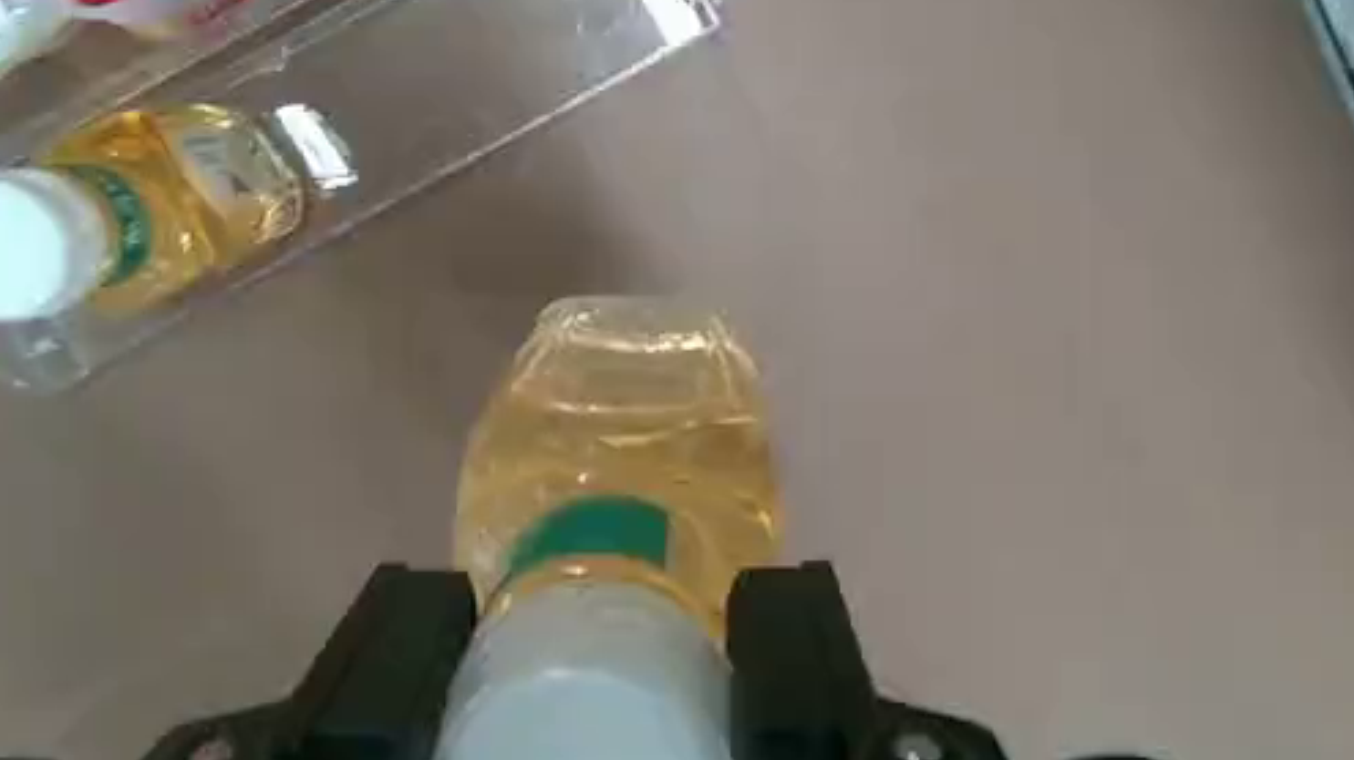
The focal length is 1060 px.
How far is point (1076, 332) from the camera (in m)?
0.472
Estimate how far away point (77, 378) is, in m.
0.444
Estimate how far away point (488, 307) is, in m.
0.451
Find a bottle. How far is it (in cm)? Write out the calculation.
Position in the image: (146, 203)
Edges: (71, 136), (150, 307)
Size in the image = sqrt((150 - 71)^2 + (307 - 136)^2) = 188 px
Physical size: about 5.9 cm
Distance = focal length * physical size / size in the image = 1060 * 5.9 / 188 = 33.3 cm
